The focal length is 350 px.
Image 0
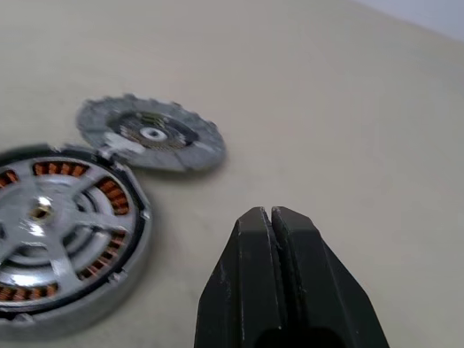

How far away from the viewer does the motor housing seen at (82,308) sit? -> 13.5 cm.
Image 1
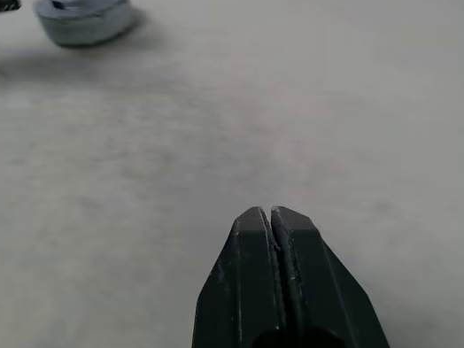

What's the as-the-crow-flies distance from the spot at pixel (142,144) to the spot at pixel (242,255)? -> 17.7 cm.
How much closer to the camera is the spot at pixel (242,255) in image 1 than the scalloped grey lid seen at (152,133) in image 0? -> 15.2 cm.
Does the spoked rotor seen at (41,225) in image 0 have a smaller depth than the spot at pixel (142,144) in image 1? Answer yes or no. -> Yes.
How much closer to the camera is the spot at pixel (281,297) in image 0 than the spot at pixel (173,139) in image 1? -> 16.8 cm.
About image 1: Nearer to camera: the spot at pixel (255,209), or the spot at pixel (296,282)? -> The spot at pixel (296,282).
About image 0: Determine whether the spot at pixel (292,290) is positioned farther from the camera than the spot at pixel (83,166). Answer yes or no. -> No.
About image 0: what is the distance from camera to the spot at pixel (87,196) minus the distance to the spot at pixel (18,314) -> 3.9 cm.
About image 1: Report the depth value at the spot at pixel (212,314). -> 6.1 cm.
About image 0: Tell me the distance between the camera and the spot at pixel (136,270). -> 15.5 cm.
